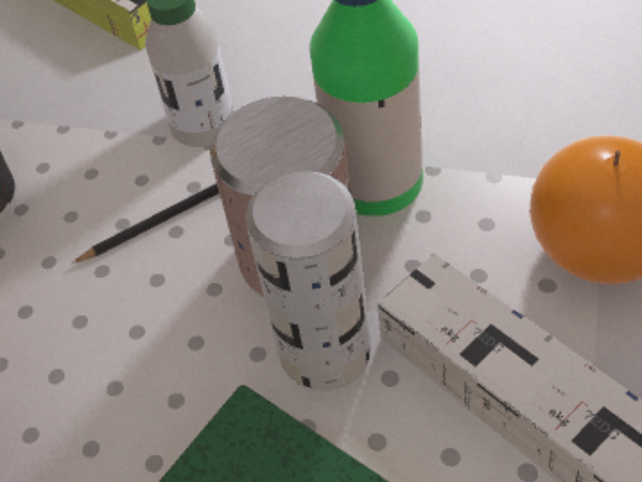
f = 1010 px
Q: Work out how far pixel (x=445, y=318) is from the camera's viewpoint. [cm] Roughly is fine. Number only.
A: 56
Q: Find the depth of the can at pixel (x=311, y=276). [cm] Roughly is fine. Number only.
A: 49
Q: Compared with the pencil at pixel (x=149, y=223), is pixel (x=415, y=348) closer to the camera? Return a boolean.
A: true
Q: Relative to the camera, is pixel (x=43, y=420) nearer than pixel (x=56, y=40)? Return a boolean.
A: true
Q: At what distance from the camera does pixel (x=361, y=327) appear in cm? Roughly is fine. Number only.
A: 55
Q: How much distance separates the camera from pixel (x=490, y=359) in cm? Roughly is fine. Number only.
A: 54
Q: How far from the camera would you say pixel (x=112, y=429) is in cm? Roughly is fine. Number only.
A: 58
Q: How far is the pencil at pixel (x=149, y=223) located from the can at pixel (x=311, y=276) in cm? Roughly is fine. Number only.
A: 20
